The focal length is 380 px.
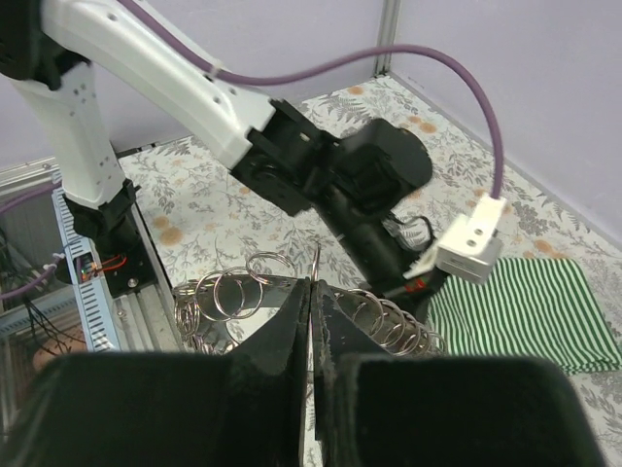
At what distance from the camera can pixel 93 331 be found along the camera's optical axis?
0.546 metres

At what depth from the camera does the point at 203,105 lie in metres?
0.307

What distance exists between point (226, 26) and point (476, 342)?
0.754 metres

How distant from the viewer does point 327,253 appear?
64.4cm

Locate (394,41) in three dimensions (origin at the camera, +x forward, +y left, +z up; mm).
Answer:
(991, -209, 515)

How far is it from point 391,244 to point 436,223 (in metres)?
0.369

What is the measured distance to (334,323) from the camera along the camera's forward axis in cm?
9.7

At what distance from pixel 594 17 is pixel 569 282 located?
0.420m

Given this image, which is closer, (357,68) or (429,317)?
(429,317)

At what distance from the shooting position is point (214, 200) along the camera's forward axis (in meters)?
0.710

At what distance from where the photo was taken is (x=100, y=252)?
0.602 m

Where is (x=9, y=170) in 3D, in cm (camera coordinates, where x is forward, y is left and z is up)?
(74.6, 60.6, 13.3)

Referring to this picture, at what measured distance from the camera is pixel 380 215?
345 mm

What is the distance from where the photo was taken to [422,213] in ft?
2.319

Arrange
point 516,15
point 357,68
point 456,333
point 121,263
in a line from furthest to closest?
1. point 357,68
2. point 516,15
3. point 121,263
4. point 456,333

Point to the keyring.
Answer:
(228, 292)

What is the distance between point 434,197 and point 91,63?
58.7 cm

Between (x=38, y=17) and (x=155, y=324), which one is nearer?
(x=38, y=17)
